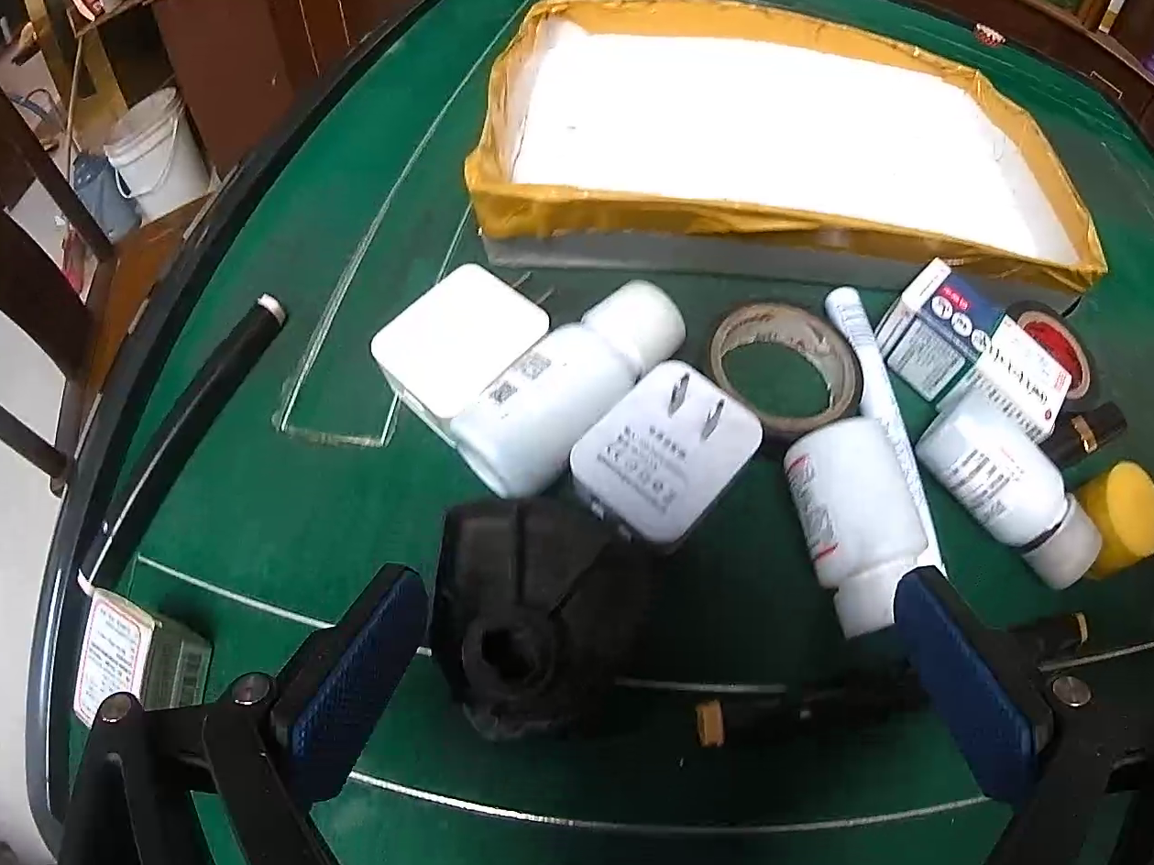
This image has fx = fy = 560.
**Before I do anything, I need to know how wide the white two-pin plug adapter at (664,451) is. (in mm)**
My estimate is 50 mm.

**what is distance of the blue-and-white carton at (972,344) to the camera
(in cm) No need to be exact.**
The camera is 18 cm from the blue-and-white carton at (972,344).

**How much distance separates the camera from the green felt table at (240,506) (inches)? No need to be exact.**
About 6 in.

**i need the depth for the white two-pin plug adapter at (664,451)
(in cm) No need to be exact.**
Roughly 15 cm from the viewpoint.

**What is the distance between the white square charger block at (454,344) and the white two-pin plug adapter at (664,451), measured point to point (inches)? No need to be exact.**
Around 3 in, point to point.

